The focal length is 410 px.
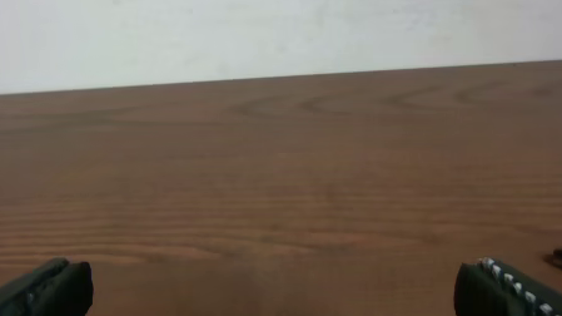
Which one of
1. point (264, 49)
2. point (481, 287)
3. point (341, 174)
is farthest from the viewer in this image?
point (264, 49)

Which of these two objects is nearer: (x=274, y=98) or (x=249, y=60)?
(x=274, y=98)

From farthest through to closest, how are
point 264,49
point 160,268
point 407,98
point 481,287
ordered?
1. point 264,49
2. point 407,98
3. point 160,268
4. point 481,287

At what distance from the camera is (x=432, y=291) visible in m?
0.29

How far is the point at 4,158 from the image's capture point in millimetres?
460

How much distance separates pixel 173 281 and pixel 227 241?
54 millimetres

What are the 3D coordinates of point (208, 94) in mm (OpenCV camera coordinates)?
(-103, -90, 573)

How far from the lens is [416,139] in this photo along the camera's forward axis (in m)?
0.45

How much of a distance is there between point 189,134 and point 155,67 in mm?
170

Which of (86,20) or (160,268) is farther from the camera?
(86,20)

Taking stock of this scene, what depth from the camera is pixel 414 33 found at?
1.902 ft

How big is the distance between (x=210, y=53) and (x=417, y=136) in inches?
12.28

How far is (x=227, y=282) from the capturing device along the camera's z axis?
304 mm

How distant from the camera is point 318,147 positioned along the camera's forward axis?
0.45 meters

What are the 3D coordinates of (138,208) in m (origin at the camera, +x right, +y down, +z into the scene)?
(-0.132, 0.047, 0.377)

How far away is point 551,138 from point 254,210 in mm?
331

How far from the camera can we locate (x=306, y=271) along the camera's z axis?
31.0 centimetres

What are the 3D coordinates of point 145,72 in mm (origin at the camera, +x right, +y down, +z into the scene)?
(-201, -128, 596)

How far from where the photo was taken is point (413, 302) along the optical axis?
284 mm

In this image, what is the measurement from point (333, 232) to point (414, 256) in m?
0.07

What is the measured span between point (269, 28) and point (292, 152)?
0.718 feet

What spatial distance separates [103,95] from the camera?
0.59 metres

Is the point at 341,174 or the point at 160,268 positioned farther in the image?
the point at 341,174
